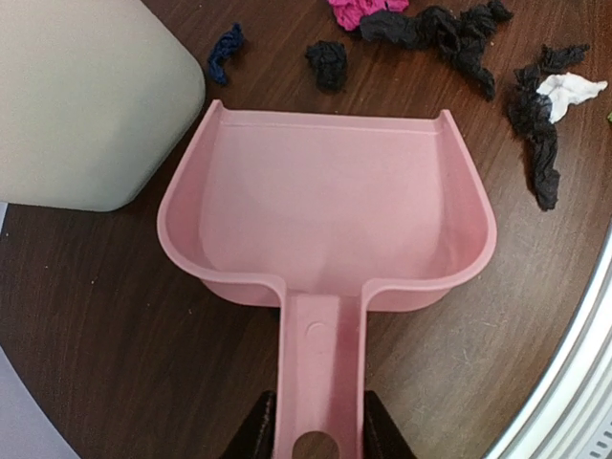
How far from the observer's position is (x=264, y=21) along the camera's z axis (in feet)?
0.872

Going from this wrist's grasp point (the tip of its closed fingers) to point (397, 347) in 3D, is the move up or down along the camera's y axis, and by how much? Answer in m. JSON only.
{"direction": "down", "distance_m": 0.027}

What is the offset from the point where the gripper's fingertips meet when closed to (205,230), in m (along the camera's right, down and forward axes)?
(-0.053, -0.057, 0.056)

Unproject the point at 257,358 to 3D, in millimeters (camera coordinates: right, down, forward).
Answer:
(-46, 97, 247)

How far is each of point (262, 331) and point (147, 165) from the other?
0.177m

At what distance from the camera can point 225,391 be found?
252mm

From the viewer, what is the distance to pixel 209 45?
0.278m

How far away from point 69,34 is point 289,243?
0.172 m

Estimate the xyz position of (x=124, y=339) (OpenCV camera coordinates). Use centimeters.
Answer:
(-19.5, 10.4, 28.1)

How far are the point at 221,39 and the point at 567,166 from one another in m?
0.325

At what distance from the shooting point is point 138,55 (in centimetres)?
17.2

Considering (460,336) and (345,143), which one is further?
(460,336)

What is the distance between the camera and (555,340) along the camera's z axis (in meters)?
0.193

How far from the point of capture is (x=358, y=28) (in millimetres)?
243

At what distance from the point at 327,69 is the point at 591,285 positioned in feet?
0.891

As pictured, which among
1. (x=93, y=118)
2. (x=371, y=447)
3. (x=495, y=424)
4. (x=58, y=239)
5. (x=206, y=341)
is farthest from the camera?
(x=58, y=239)

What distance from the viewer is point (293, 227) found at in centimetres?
15.0

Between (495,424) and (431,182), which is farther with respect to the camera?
(495,424)

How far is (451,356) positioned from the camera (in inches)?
8.38

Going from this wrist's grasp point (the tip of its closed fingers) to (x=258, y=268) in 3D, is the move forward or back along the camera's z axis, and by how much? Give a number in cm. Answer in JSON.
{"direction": "forward", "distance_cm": 4.9}

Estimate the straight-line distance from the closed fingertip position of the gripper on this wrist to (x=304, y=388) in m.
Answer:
0.014

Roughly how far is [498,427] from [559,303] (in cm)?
11.0

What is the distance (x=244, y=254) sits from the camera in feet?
0.474

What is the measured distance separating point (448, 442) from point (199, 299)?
0.240 m

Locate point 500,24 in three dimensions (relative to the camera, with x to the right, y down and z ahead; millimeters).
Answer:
(169, -195, 214)

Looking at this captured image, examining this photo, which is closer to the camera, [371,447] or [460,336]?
[371,447]

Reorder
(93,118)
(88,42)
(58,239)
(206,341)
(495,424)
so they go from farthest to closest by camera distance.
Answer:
(58,239)
(206,341)
(495,424)
(93,118)
(88,42)
